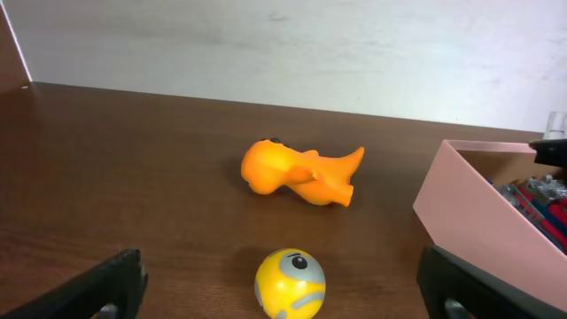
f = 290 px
**If you set aside whichever of the small yellow ball toy seen at 290,276 and the orange toy seen at 315,175 is farther from the camera, is the small yellow ball toy seen at 290,276 what remains?**
yes

**If the rule is 'grab the small yellow ball toy seen at 290,276 unless it is closer to the camera than the orange toy seen at 315,175', should the small yellow ball toy seen at 290,276 be grabbed?**
no

